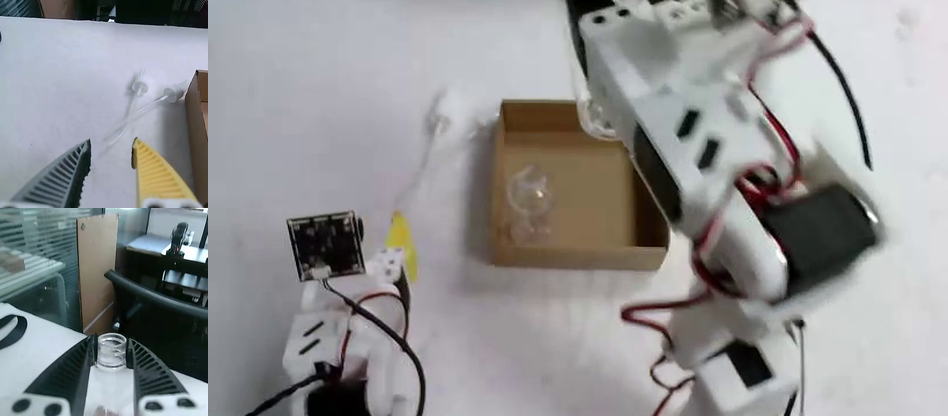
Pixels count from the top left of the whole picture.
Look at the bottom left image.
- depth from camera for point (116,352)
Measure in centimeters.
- 13.9 centimeters
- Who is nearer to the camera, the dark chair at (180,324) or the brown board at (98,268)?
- The dark chair
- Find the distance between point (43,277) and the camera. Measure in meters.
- 0.971 meters
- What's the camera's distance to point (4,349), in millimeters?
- 593 millimeters
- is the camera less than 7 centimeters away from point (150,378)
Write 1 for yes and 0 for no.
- 0
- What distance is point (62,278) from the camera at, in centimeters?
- 107.2 centimeters
